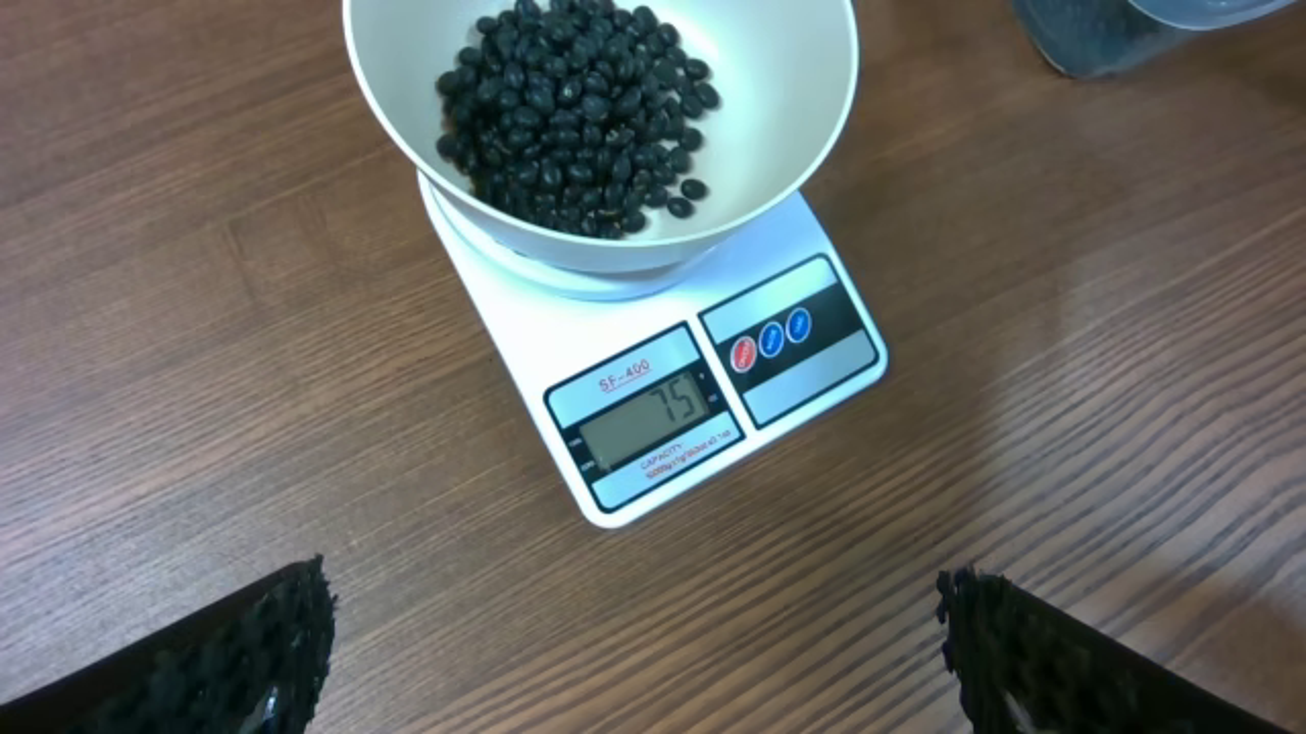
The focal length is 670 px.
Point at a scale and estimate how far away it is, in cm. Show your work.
Position in the image: (678, 359)
Edge pixels: (504, 358), (802, 201)
Apparent span = √((802 − 504)² + (358 − 201)²) = 337 px
Real span ≈ 14.9 cm
Distance = focal length × real span / apparent span = 670 × 14.9 / 337 = 29.6 cm
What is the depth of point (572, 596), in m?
0.27
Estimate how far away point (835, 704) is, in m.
0.27
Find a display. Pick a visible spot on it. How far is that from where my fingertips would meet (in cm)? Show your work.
Where the fingertips would meet: at (649, 603), depth ≈ 9.5 cm
Display: at (668, 406), depth ≈ 27.3 cm
Forward = object depth − fingertip depth = 27.3 − 9.5 = 17.8 cm
Right of the fingertips ≈ 0.6 cm
Down from the fingertips ≈ -1.8 cm
Straight-line distance = √(forward² + right² + down²) = √(17.8² + 0.6² + (-1.8)²) = 17.9 cm
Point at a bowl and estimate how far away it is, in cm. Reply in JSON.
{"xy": [778, 43], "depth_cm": 26.1}
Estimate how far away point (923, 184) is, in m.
0.34
